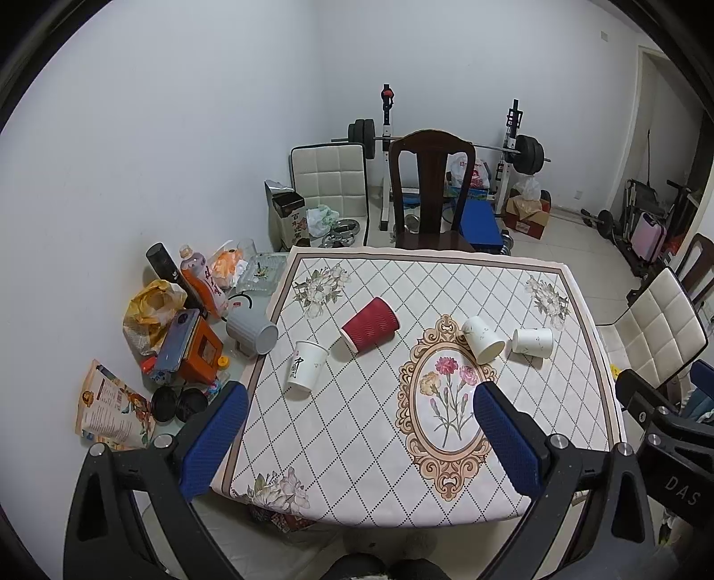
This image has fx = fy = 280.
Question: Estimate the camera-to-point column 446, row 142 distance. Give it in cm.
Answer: About 103.8 cm.

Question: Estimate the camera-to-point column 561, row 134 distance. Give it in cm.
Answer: About 156.8 cm.

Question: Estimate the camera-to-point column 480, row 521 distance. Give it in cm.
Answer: About 32.5 cm.

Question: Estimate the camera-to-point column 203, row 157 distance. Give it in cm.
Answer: About 63.8 cm.

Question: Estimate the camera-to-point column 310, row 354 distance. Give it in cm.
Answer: About 51.1 cm.

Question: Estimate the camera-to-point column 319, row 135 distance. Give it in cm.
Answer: About 166.6 cm.

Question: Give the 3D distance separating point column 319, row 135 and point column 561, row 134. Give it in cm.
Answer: About 208.4 cm.

